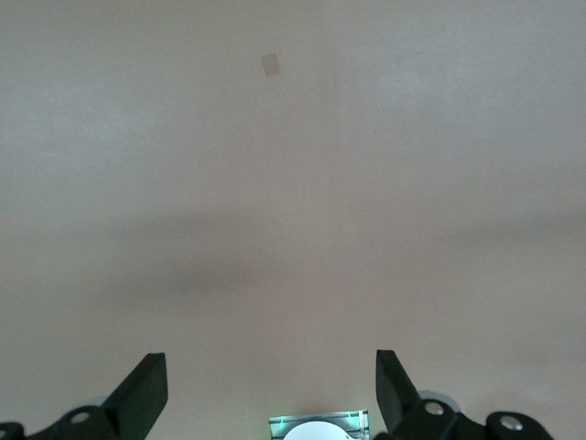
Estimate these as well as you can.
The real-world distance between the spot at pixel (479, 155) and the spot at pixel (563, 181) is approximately 0.147 meters.
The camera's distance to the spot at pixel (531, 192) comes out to 0.574 meters.
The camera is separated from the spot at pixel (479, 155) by 0.562 meters.
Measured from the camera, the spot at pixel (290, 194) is 0.583 meters away.
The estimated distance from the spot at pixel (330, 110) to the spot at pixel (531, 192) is 0.354 meters.
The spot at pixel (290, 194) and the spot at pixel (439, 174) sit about 0.243 meters from each other.
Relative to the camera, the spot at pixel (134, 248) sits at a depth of 0.609 meters.
